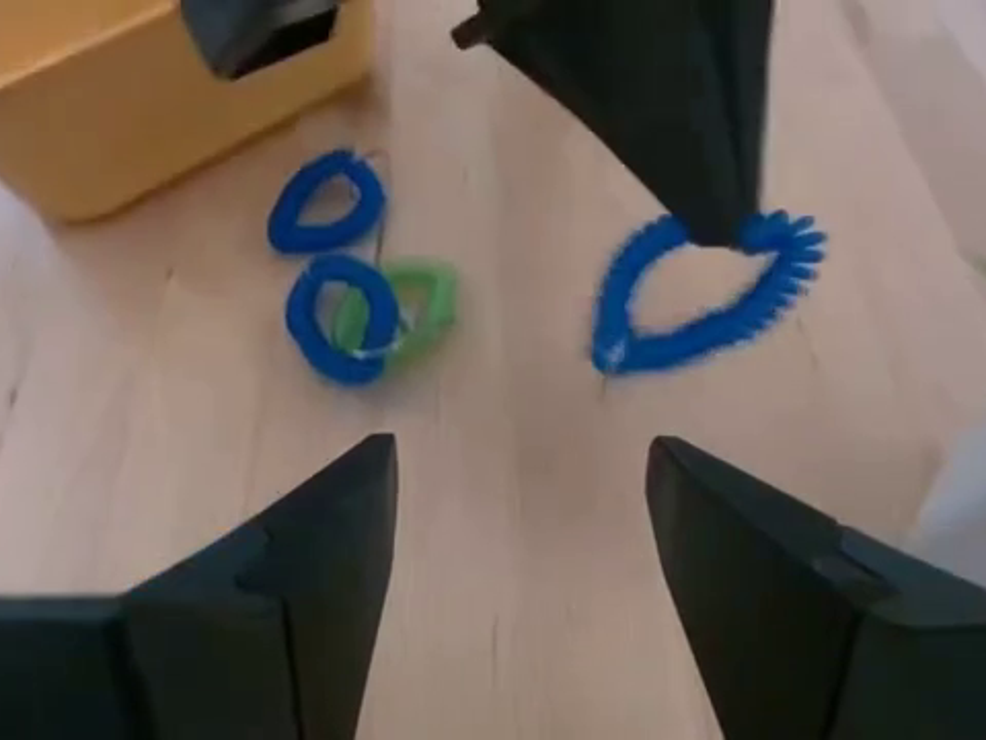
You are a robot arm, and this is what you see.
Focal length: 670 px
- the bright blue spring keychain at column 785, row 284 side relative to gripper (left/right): right
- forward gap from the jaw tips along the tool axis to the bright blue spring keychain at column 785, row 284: 58 millimetres
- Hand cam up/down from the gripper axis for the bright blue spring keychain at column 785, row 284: up
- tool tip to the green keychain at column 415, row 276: 172 millimetres
